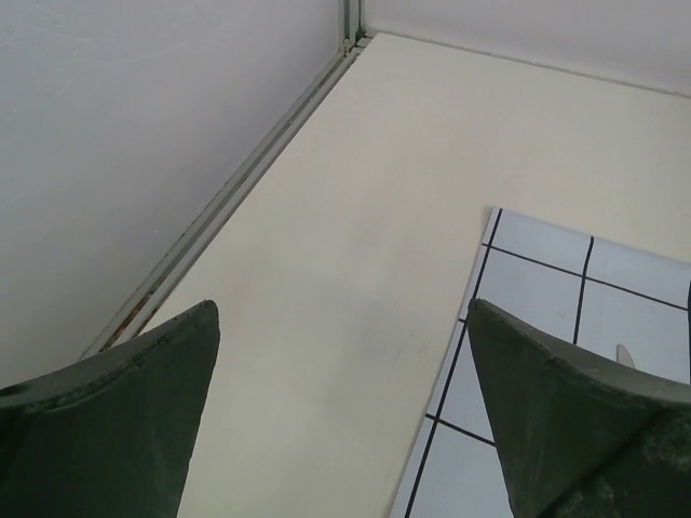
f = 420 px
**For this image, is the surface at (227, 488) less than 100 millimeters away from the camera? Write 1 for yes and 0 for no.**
0

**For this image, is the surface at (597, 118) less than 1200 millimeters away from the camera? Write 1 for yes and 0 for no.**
1

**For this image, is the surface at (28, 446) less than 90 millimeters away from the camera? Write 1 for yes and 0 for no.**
1

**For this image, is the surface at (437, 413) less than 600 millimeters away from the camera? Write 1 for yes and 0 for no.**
1

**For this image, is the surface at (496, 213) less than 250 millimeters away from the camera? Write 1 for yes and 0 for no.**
0

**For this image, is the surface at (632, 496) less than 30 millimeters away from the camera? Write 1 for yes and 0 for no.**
0

